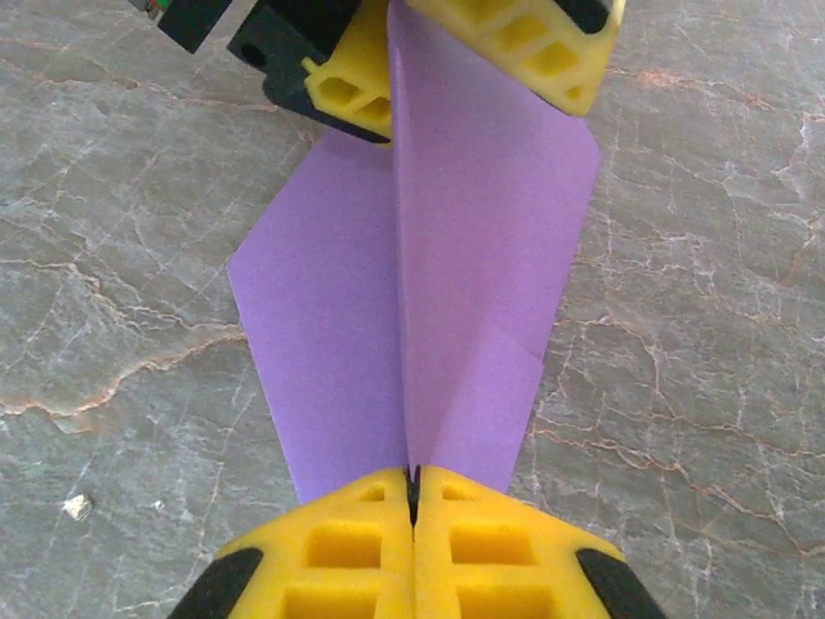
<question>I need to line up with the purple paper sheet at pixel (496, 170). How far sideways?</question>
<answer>Estimate: 2.4 cm right.</answer>
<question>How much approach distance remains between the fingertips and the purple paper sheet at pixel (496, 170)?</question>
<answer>9.0 cm.</answer>
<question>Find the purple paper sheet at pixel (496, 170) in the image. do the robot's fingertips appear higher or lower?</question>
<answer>The robot's fingertips are lower in the image.</answer>
